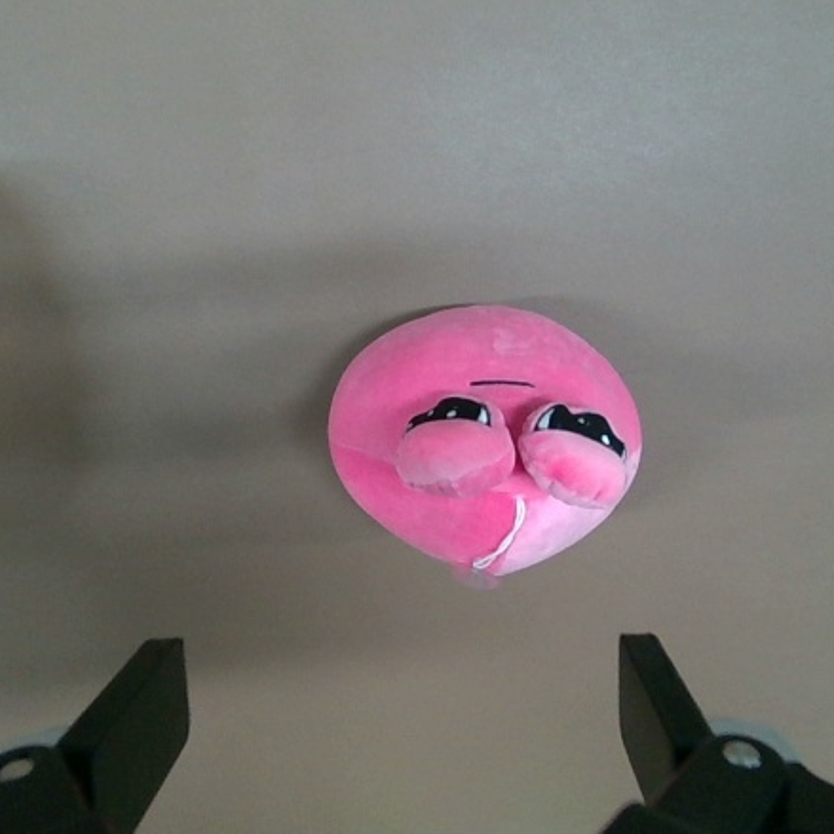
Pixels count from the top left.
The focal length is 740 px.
How should I move, left or right, to get my gripper in line with the toy? Horizontally, the toy is offset from the gripper to the right.
In the approach direction, what's the distance between the fingertips and the toy? (in millimetres) The approach depth from the fingertips to the toy is about 165 mm.
